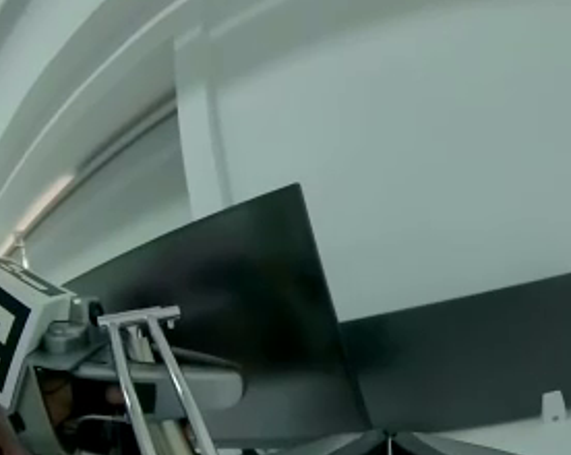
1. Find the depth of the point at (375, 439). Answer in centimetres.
8.5
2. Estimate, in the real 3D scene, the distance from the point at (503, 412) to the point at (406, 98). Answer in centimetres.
58.6
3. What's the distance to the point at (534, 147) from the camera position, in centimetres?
40.9
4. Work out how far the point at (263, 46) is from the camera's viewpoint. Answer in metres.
0.683
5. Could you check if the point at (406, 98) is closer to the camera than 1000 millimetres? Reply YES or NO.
YES
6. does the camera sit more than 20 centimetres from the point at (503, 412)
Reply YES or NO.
YES
